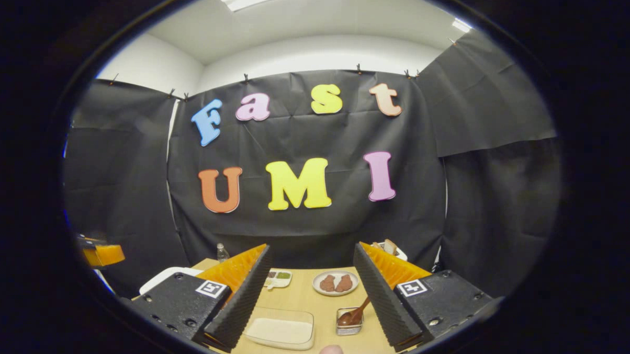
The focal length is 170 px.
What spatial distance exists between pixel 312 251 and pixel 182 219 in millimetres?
930

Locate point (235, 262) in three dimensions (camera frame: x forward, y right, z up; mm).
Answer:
(101, -60, -73)

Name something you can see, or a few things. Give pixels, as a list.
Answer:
- rice container (280,330)
- chopstick holder (349,324)

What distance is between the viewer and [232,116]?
3.210ft

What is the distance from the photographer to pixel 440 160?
0.92 meters

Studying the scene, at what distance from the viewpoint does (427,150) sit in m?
0.94

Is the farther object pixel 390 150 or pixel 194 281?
pixel 390 150

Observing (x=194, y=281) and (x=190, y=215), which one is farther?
(x=190, y=215)

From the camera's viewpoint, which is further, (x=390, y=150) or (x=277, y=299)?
(x=390, y=150)

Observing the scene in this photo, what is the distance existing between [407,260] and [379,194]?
549 millimetres

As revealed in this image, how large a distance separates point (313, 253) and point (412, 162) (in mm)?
884

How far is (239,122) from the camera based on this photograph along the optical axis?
0.98 m

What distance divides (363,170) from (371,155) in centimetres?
11.8

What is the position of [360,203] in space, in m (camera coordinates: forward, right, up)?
(0.916, 0.260, -0.170)

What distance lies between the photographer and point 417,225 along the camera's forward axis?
0.87 m

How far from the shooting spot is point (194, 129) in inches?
36.09

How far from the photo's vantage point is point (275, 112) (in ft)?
3.31

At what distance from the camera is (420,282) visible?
0.06m
